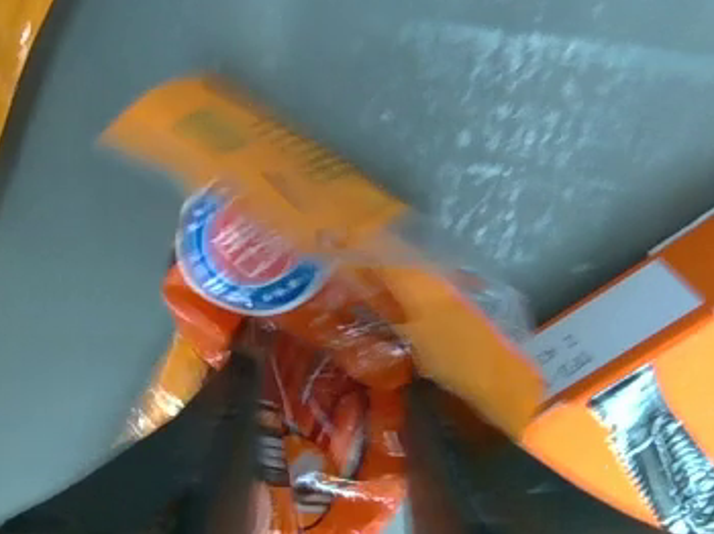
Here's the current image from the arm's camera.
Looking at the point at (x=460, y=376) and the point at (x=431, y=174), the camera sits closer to the point at (x=460, y=376).
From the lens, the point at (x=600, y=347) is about 146 millimeters away.
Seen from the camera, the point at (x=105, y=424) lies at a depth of 157 millimeters.
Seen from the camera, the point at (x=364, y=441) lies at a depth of 134 millimeters.
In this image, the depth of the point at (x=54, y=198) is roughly 134 millimeters.
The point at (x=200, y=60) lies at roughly 128 millimeters from the camera.
